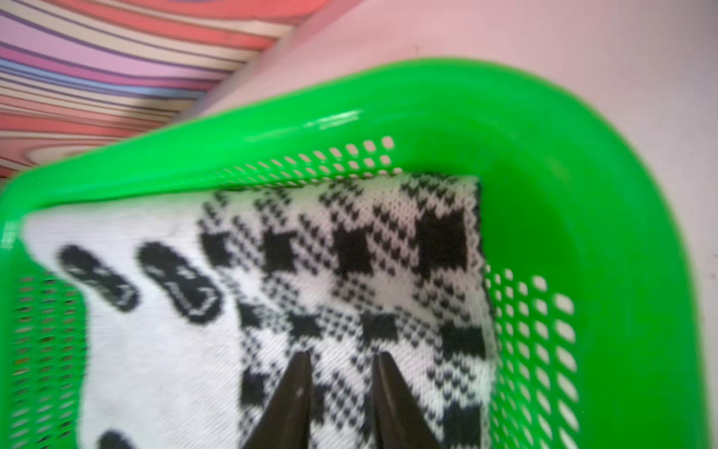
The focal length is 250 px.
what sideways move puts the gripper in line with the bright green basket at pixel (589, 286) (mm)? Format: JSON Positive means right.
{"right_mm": 64}
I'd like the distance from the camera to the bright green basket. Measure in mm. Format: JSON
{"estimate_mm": 67}
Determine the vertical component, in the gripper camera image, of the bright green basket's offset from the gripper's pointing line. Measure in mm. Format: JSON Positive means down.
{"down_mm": -44}
